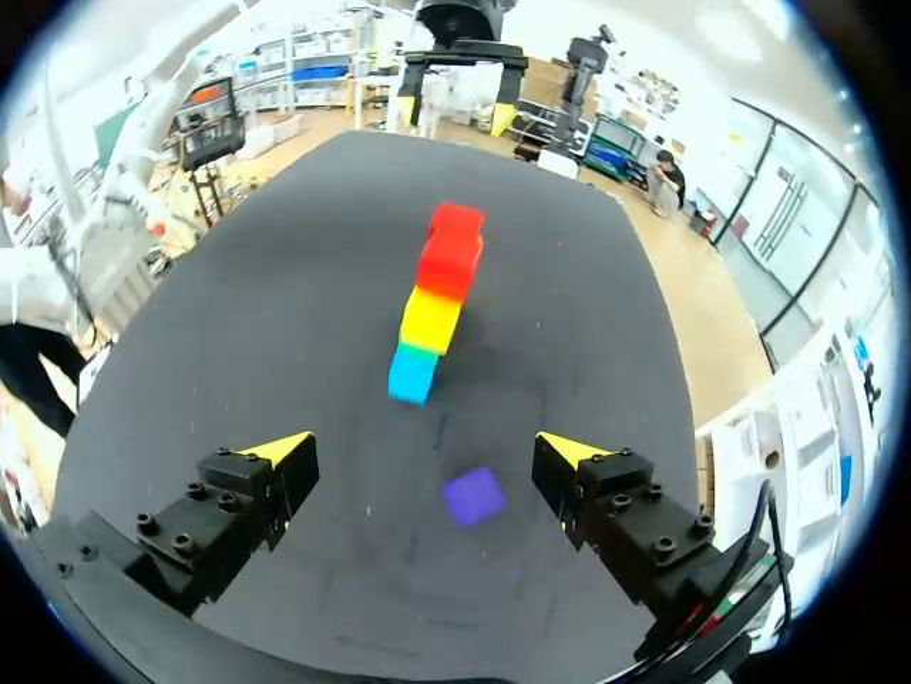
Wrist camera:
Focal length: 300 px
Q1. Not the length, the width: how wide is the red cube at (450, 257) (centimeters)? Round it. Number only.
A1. 3

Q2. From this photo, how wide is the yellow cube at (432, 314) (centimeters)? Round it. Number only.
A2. 3

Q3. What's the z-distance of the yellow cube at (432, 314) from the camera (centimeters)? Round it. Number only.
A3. 17

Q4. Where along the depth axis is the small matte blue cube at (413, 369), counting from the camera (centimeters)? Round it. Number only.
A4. 21

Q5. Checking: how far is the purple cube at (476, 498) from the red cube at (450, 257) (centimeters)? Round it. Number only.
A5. 14

